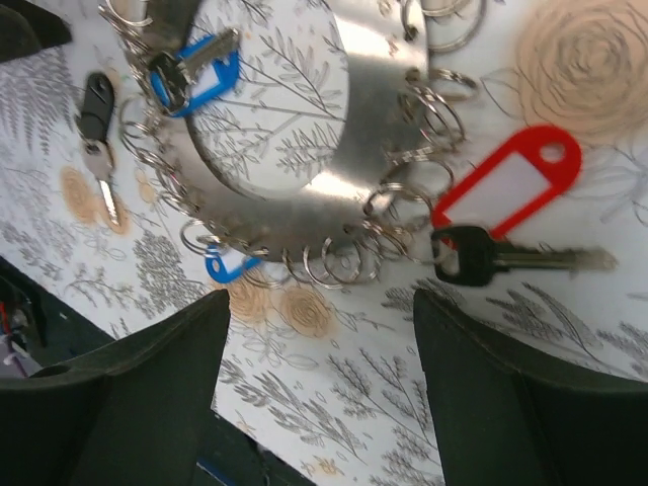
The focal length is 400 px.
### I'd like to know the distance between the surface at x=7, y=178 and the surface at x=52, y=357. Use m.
0.199 meters

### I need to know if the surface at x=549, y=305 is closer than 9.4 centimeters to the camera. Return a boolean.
False

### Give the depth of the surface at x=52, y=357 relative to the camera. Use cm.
41.4 centimeters

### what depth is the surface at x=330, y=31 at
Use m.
0.135 meters

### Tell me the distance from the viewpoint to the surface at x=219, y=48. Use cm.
16.0 centimeters

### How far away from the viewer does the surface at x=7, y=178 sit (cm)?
31.8 centimeters

